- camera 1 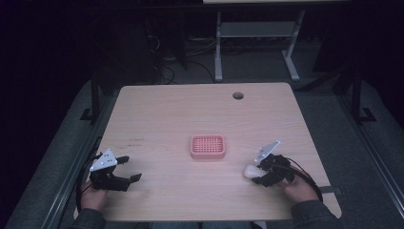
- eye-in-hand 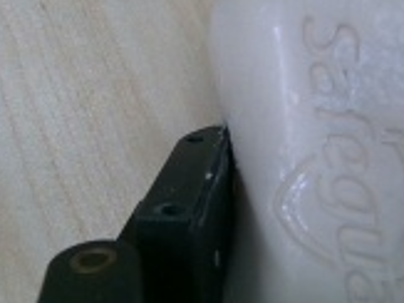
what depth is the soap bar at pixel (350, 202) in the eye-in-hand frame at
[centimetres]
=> 7.1 centimeters
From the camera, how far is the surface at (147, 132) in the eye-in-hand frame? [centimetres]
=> 11.9 centimeters
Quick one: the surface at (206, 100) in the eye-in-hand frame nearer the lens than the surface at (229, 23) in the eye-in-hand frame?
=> no
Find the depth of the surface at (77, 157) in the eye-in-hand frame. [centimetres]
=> 12.1 centimeters
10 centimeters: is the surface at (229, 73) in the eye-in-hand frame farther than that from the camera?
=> no
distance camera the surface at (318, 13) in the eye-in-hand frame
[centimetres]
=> 7.8 centimeters
